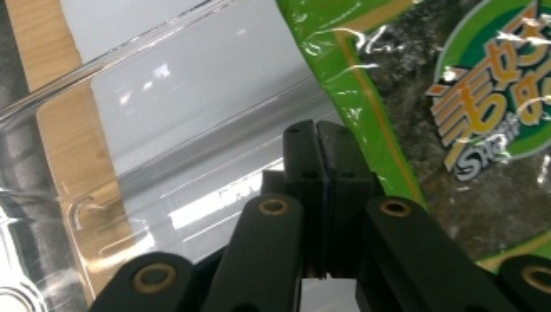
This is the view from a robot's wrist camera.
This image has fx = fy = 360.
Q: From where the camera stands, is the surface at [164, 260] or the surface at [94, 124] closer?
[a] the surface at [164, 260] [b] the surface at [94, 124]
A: [a] the surface at [164, 260]
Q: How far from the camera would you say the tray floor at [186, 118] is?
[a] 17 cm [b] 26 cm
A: [a] 17 cm
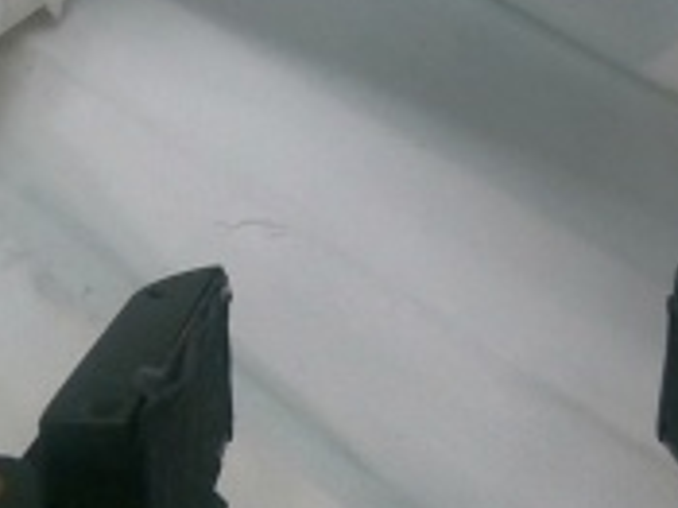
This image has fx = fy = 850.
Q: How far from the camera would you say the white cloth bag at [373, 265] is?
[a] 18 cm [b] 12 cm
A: [a] 18 cm
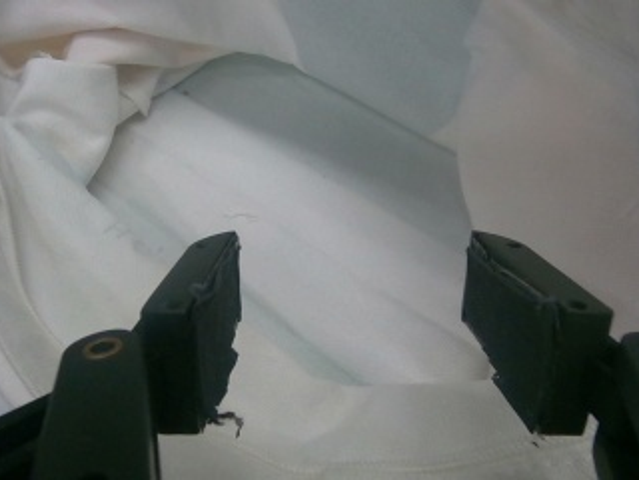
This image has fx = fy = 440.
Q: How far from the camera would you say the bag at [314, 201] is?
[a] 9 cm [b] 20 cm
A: [b] 20 cm
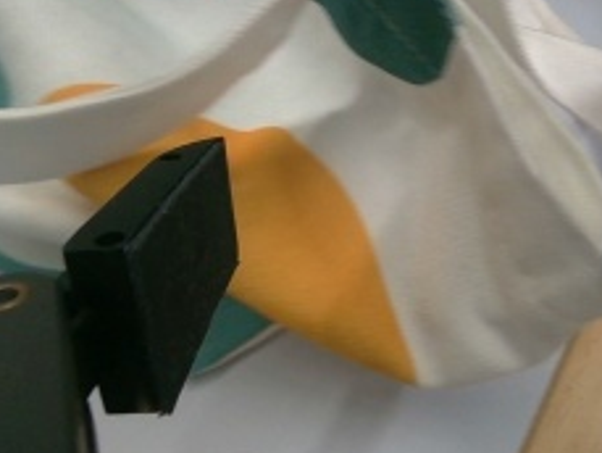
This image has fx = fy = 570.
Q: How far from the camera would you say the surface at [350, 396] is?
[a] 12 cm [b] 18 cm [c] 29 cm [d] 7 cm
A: [b] 18 cm
